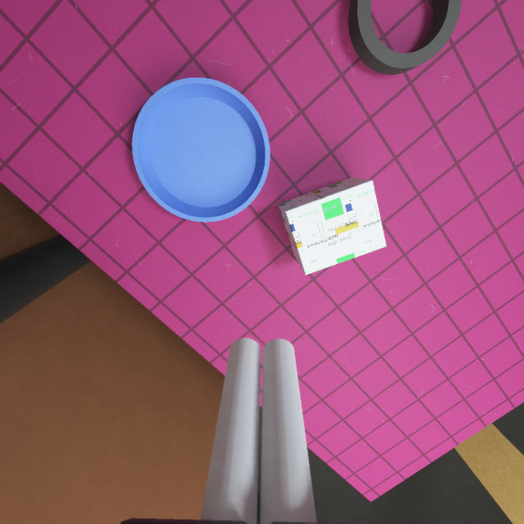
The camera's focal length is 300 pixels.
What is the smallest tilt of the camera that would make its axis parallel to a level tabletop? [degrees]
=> 71°
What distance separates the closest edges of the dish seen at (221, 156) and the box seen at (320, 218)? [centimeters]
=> 2.8cm
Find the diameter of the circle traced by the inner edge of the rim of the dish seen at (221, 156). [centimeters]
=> 13.0cm
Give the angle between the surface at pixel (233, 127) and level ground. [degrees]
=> 0°
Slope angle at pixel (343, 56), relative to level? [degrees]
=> 0°
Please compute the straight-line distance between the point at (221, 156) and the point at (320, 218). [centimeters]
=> 12.7cm
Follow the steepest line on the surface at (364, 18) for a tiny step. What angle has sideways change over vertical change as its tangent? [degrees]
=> 90°
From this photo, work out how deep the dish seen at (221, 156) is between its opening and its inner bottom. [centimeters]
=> 1.8cm
